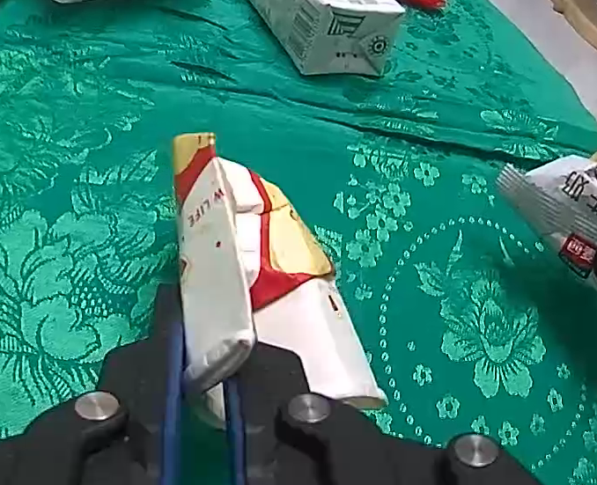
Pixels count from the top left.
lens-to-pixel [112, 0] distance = 242 mm
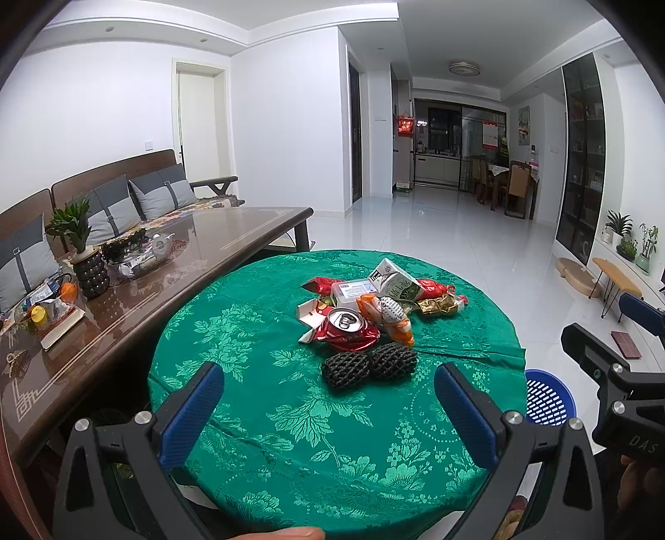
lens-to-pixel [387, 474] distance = 208 mm
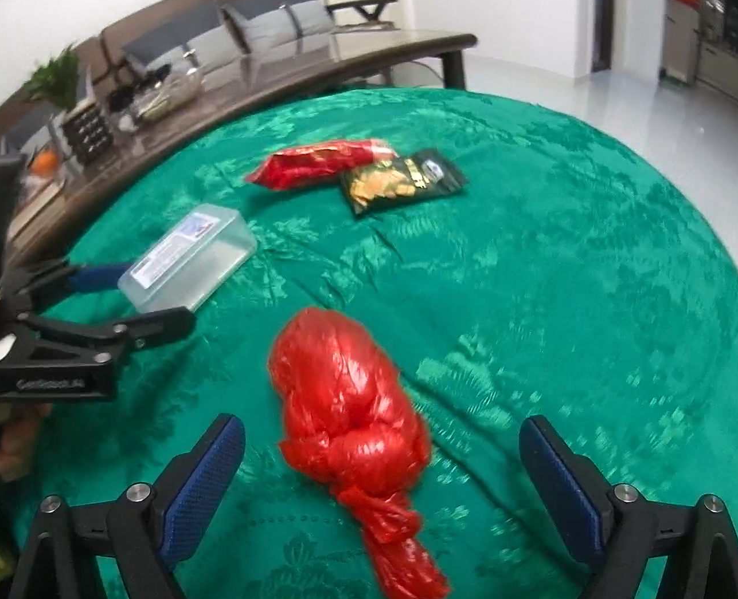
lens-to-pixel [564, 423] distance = 120 mm
